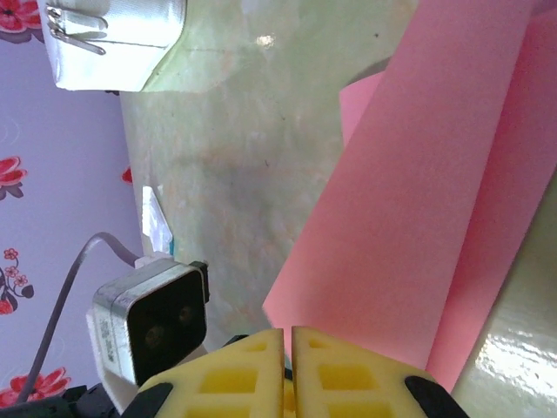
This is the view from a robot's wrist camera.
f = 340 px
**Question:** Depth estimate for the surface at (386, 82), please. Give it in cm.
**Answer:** 10.1cm.

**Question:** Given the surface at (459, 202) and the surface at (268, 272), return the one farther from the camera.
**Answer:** The surface at (268, 272).

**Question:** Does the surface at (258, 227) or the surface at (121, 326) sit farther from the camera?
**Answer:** The surface at (258, 227).

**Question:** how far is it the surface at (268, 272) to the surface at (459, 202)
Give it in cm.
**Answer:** 13.9cm.

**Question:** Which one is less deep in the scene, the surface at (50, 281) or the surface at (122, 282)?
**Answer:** The surface at (122, 282).

